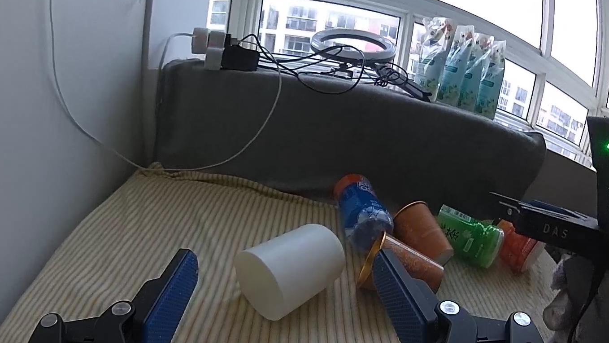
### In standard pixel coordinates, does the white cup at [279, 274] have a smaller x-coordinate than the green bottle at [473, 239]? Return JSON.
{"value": "yes"}

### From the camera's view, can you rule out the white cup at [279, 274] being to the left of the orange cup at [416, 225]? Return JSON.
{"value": "no"}

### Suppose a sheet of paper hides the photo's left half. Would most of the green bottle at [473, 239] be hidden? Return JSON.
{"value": "no"}

